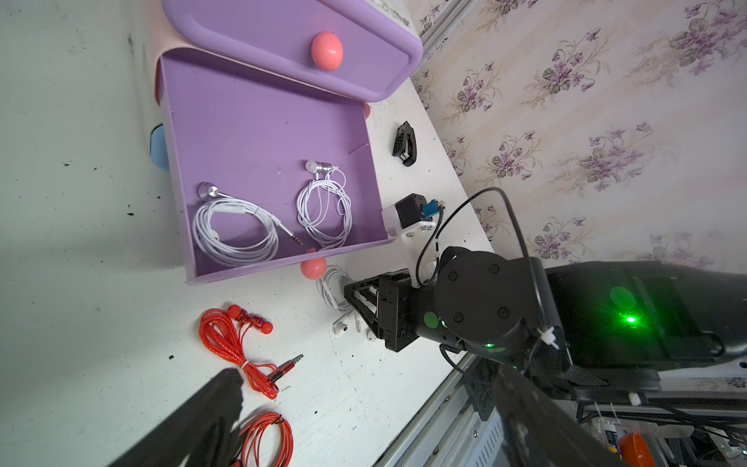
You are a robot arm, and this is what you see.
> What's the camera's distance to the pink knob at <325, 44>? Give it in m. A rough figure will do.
approximately 0.19 meters
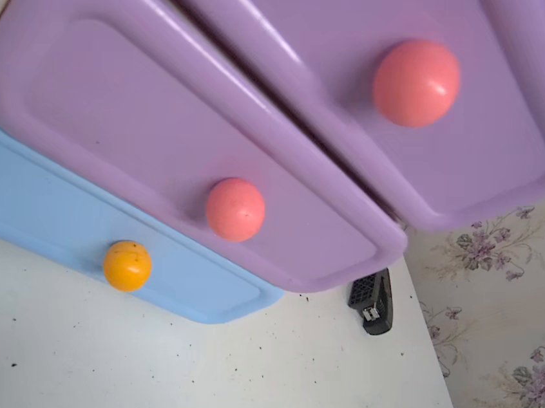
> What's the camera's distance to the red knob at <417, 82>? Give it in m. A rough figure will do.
approximately 0.13 meters
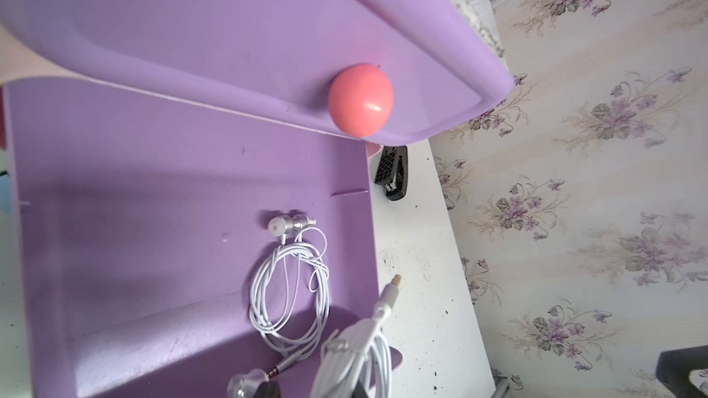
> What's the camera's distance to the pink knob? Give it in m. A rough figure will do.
approximately 0.10 meters
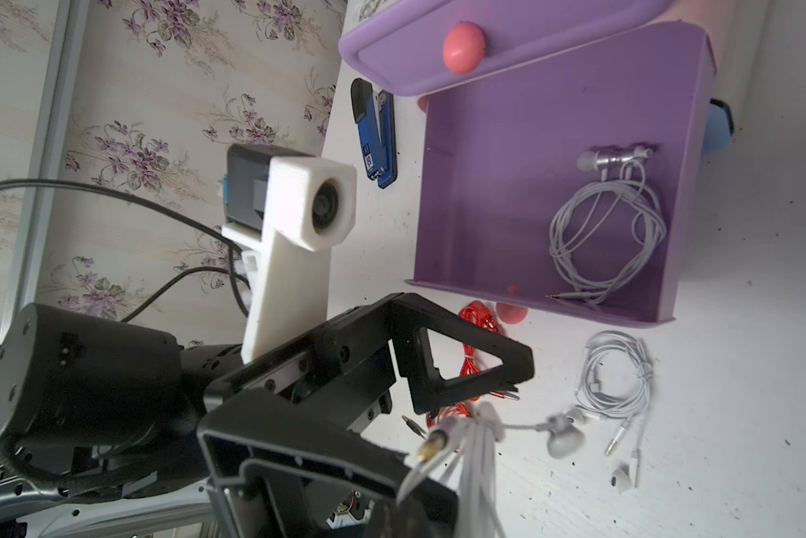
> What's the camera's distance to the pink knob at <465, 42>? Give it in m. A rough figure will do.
approximately 0.20 meters
